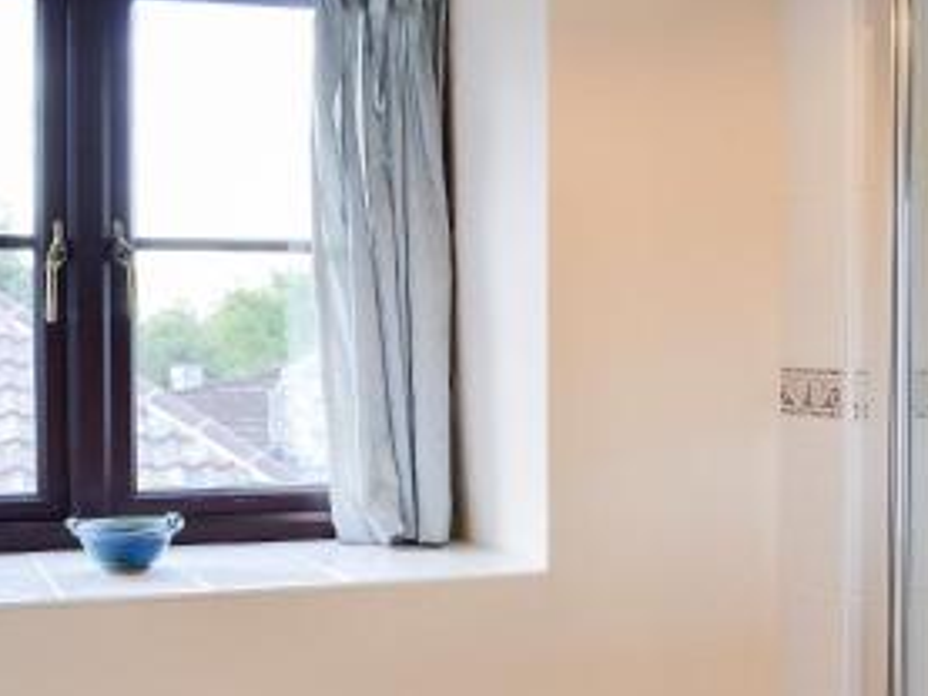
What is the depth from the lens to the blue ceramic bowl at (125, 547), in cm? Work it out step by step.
Edges: (68, 529), (184, 522)
Physical size across the view ≈ 17.6 cm
Apparent size = √((184 − 68)² + (529 − 522)²) = 116 px
Focal length ≈ 1840 px
Distance = focal length × physical size / apparent size = 1840 × 17.6 / 116 = 279.2 cm
